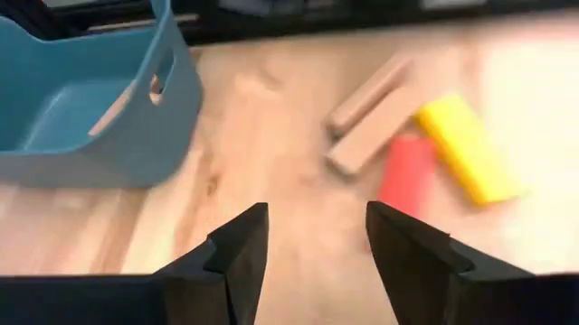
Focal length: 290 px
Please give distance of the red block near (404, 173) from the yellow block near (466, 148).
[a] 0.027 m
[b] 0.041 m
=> b
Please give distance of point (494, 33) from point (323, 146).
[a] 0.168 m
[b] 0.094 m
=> a
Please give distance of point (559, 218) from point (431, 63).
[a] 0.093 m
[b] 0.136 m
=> b
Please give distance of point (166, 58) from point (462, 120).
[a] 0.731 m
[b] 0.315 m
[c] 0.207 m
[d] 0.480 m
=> c
